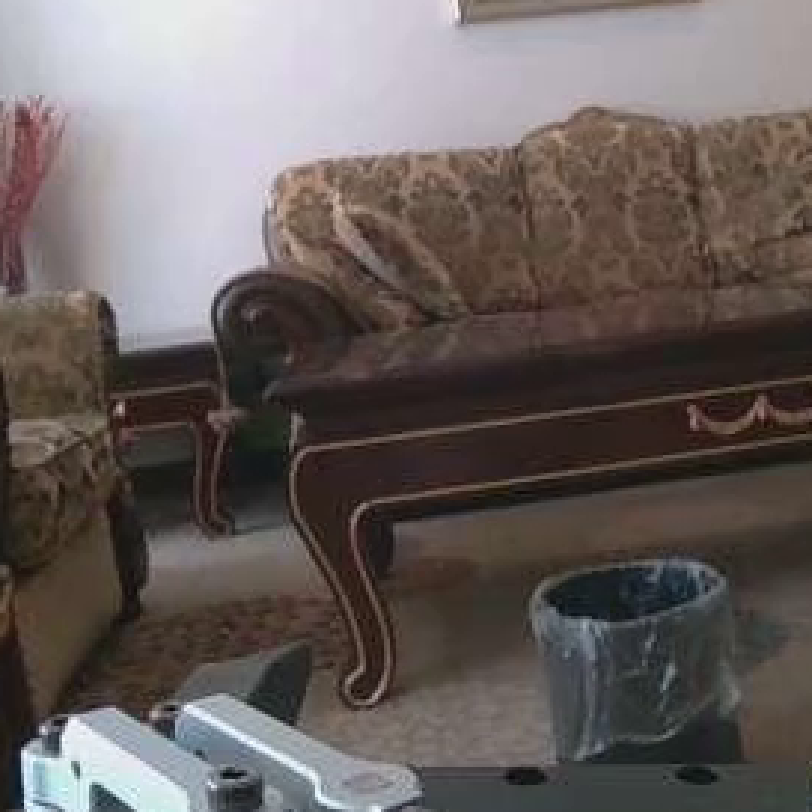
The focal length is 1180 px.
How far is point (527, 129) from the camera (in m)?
3.715
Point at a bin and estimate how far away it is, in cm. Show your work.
Location: (632, 658)
Opposite edges: (542, 669), (732, 656)
Apparent span = √((732 - 542)² + (669 - 656)²) = 190 px
Real span ≈ 20.6 cm
Depth = focal length · real span / apparent span = 1180 · 20.6 / 190 = 127.9 cm
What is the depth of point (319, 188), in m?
3.359
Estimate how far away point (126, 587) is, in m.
2.303
